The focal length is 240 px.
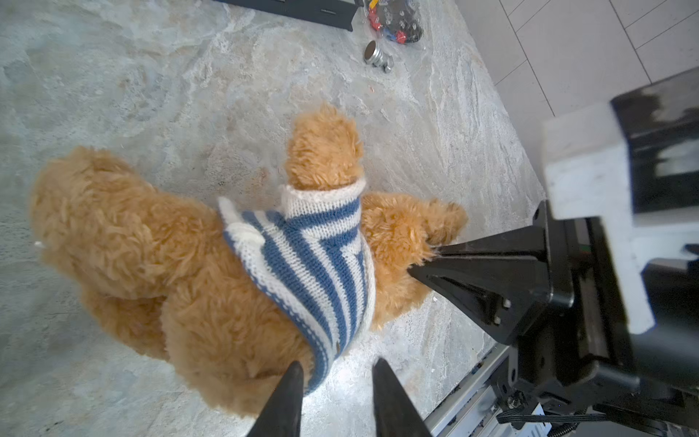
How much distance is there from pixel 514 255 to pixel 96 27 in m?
0.408

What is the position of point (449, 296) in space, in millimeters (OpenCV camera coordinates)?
(81, 43, 176)

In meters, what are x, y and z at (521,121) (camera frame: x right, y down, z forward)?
(0.423, -0.237, 0.557)

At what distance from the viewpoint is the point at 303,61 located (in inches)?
13.14

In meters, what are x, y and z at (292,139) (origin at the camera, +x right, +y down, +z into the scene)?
(-0.024, -0.047, 0.131)

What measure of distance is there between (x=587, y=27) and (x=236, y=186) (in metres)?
0.669

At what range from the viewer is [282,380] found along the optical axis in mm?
81

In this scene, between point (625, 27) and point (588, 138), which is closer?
point (588, 138)

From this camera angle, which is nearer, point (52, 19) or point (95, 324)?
point (95, 324)

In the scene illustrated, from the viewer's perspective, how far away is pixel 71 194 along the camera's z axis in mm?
113

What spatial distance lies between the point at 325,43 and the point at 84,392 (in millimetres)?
446

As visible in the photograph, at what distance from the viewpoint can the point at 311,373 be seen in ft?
0.407

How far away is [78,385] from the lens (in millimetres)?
181

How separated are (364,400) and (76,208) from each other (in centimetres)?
28.1

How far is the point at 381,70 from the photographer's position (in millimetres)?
394

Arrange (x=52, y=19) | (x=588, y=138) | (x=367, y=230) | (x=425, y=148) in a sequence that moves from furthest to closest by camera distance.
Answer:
(x=425, y=148), (x=52, y=19), (x=367, y=230), (x=588, y=138)

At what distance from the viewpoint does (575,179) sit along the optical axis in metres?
0.080

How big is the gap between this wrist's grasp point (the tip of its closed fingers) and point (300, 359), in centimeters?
3.4

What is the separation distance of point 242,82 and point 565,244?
0.333m

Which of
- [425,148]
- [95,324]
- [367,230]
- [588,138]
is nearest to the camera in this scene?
[588,138]

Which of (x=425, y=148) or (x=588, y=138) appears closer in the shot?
(x=588, y=138)

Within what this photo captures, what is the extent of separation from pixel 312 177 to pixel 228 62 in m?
0.258

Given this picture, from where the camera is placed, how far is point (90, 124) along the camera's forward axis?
220 millimetres

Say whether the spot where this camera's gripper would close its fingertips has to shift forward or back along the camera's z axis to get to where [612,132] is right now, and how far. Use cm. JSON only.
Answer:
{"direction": "back", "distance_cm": 2.0}

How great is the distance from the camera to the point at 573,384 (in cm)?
11.3

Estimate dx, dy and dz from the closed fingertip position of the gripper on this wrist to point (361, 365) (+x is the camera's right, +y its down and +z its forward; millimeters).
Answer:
(28, 88, 179)

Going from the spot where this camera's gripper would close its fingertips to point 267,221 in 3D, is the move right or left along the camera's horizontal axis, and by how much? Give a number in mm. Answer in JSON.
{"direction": "left", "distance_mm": 35}
